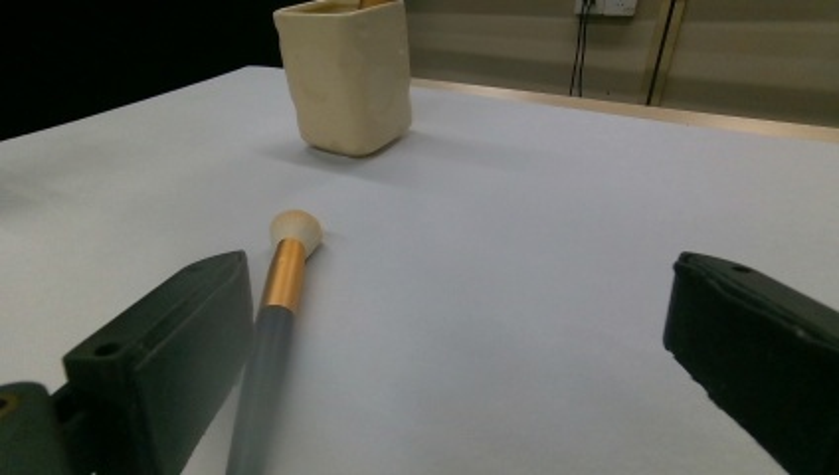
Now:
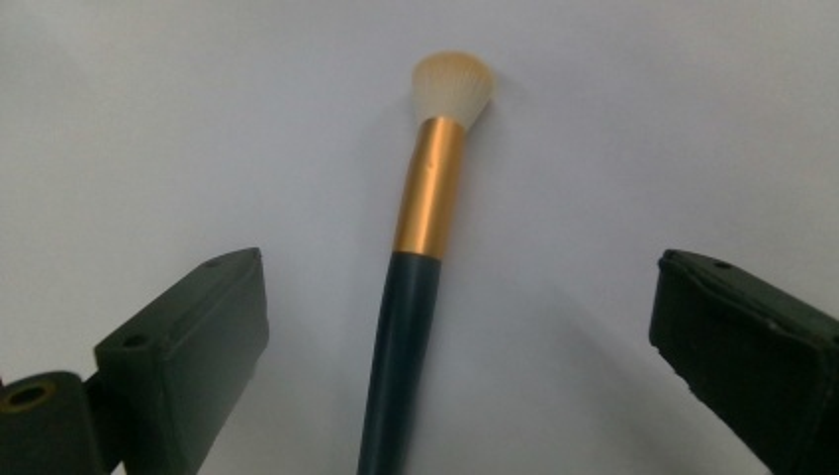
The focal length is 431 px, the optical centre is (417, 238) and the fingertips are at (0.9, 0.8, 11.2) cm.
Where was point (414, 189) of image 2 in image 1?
[275, 270]
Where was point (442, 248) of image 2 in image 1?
[296, 311]
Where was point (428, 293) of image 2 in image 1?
[290, 330]
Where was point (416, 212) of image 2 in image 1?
[279, 282]
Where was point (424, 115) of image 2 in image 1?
[278, 242]
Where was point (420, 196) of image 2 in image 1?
[280, 276]
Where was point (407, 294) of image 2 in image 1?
[275, 330]
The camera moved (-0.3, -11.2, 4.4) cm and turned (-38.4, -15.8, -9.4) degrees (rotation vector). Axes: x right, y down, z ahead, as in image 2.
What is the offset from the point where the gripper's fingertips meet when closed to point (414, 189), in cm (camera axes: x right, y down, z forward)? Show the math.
In image 1: (275, 270)
Lens distortion: small
Corrected for the turn = (275, 270) rotated by (38.4, 15.8, 9.4) degrees = (410, -67)
Disparity in y = -67 - 189 = -256 px
Pixels from centre = -67 - 238 = -305 px
Depth = (focal length * move down - pixels from centre * move ahead) / disparity = (431 * (-11.2) - (-305) * 4.4) / (-256) = (-4827.2 - (-1342)) / (-256) = -3485.2 / (-256) = 13.6 cm
Right of the camera = (x - centre x) * depth / focal length = (414 - 417) * 13.6 / 431 = -0.1 cm
Down from the camera = (y - centre y) * depth / focal length = (189 - 238) * 13.6 / 431 = -1.5 cm
From the fingertips = (right, down, depth) - fingertips = (-0.1, -1.5, 13.6) - (0.9, 0.8, 11.2) = (-1.0, -2.3, 2.4) cm
Would the fingertips close on that exact spot? no
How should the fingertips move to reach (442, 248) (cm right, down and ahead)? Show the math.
In image 1: (296, 311)
Lens distortion: small
Corrected for the turn = (296, 311) rotated by (38.4, 15.8, 9.4) degrees = (429, -10)
Disparity in y = -10 - 248 = -258 px
Pixels from centre = -10 - 238 = -248 px
Depth = (focal length * move down - pixels from centre * move ahead) / disparity = (431 * (-11.2) - (-248) * 4.4) / (-258) = (-4827.2 - (-1091.2)) / (-258) = -3736 / (-258) = 14.5 cm
Right of the camera = (x - centre x) * depth / focal length = (442 - 417) * 14.5 / 431 = 0.8 cm
Down from the camera = (y - centre y) * depth / focal length = (248 - 238) * 14.5 / 431 = 0.3 cm
From the fingertips = (right, down, depth) - fingertips = (0.8, 0.3, 14.5) - (0.9, 0.8, 11.2) = (-0.1, -0.5, 3.3) cm
Would the fingertips close on that exact spot? no
